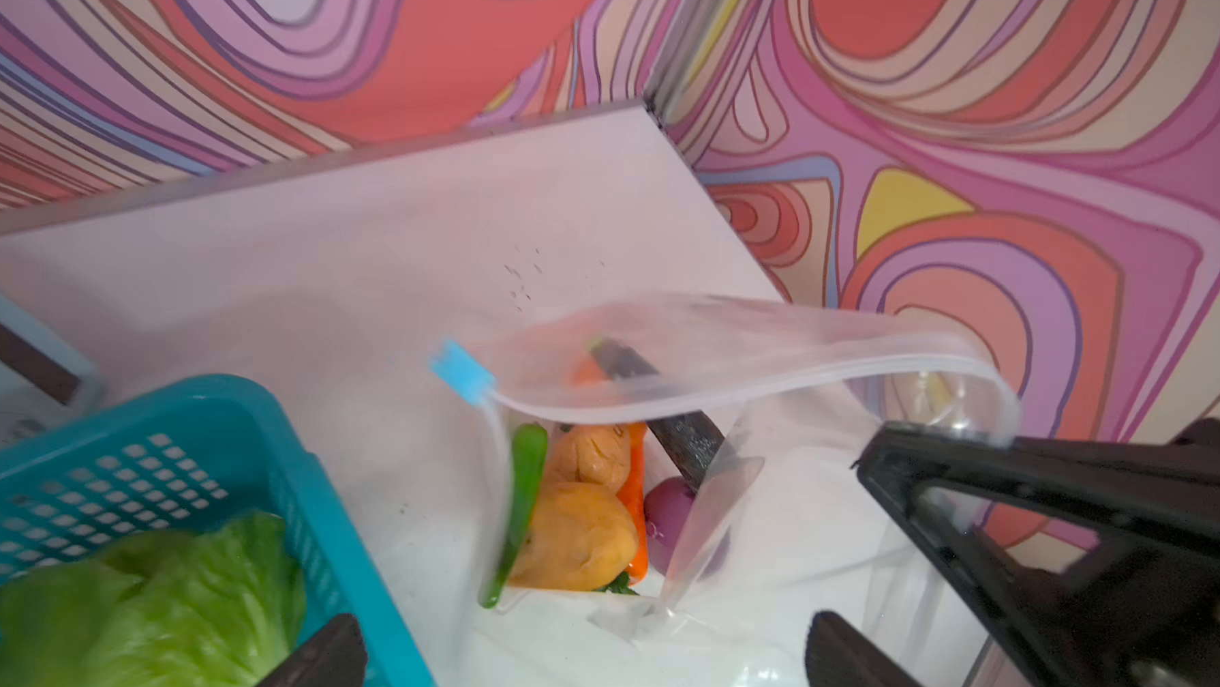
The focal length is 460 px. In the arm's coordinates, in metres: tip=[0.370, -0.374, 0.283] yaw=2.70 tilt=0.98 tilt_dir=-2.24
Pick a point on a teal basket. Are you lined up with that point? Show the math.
Teal basket: pixel (191, 455)
Spot straight below the gripper: (453, 639)
Error right in the image ≈ -0.158 m
Error up in the image ≈ 0.086 m
Image right, in the arm's axes = (cos(yaw), sin(yaw)) = (cos(2.70), sin(2.70)) = (-0.904, 0.427)
Image up, in the arm's axes = (-sin(yaw), cos(yaw)) = (-0.427, -0.904)
Move = error right · image right + error up · image up = -0.158 · (-0.904, 0.427) + 0.086 · (-0.427, -0.904) = (0.106, -0.145) m
New position = tip + move = (0.370, -0.374) + (0.106, -0.145) = (0.476, -0.519) m
Length of the move = √(0.106² + (-0.145)²) = 0.180 m
Lined up (within 0.02 m)? 0.180 ≥ 0.02, so no
